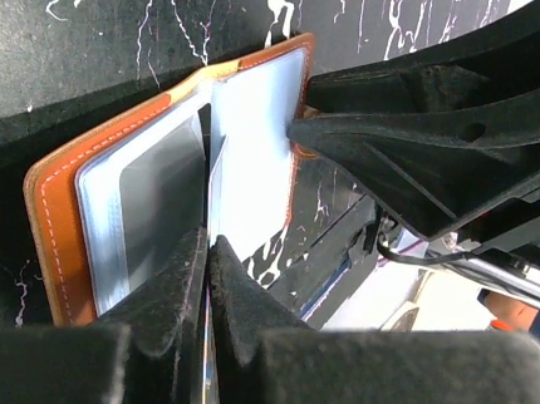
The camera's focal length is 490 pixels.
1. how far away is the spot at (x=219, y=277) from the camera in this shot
10.8 cm.
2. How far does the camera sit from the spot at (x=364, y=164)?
22.5 cm.
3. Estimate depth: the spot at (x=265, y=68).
19.3 cm.
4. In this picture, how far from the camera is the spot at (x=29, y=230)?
13.3 cm.
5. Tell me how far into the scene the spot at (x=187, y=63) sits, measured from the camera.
16.3 cm.
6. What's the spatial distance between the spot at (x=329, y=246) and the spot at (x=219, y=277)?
28.3 cm.
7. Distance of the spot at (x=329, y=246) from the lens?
38.5 cm.
